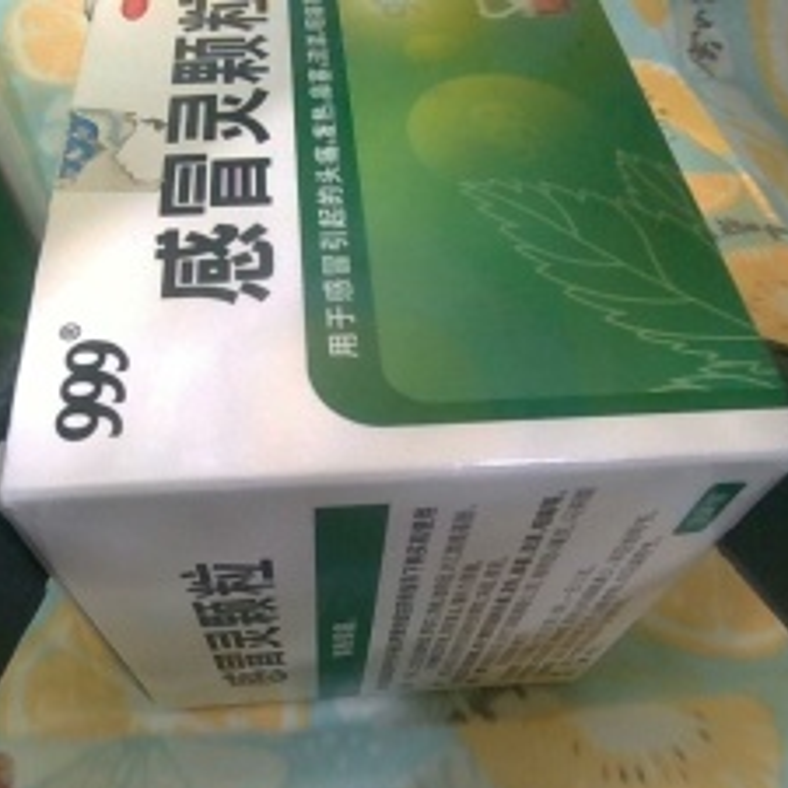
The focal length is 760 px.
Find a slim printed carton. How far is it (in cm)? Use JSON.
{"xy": [404, 418], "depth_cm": 6.9}
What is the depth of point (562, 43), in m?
0.10
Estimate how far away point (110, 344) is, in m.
0.07
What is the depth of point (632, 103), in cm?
9.2
